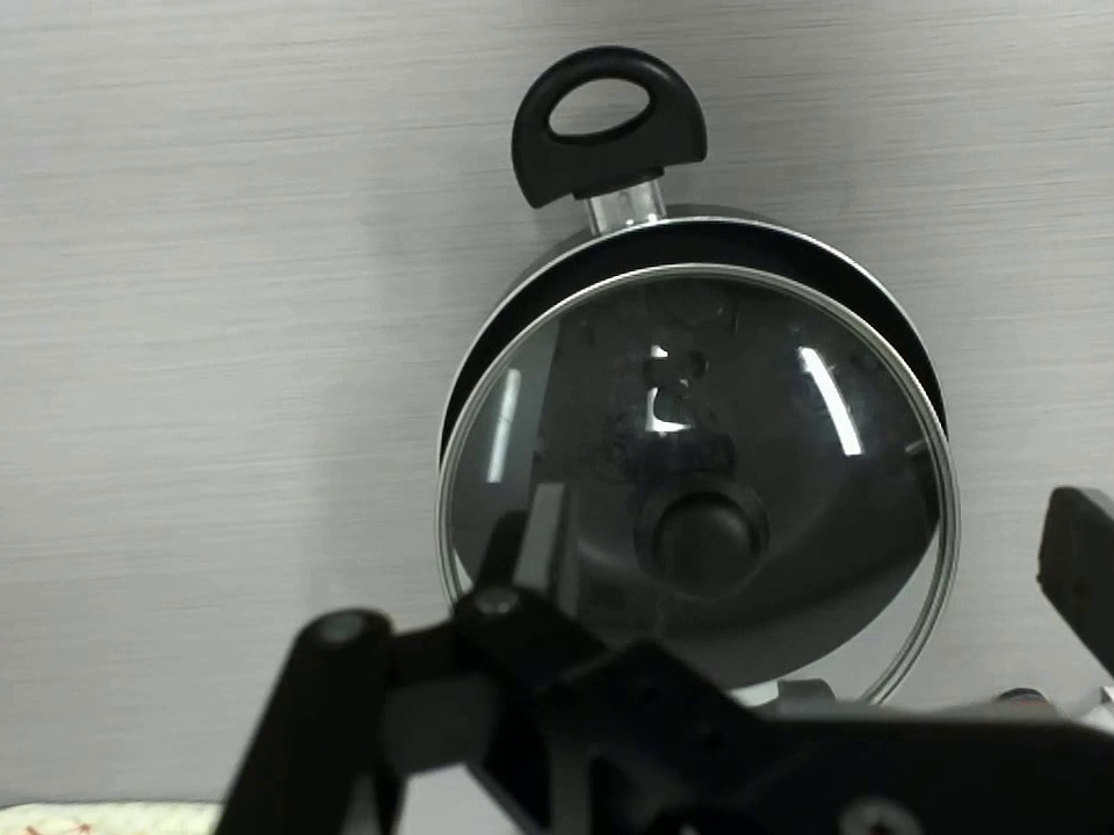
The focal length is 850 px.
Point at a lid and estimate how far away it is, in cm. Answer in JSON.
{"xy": [699, 396], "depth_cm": 39.0}
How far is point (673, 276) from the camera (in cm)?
37.8
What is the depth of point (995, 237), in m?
0.478
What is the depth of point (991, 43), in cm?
44.6
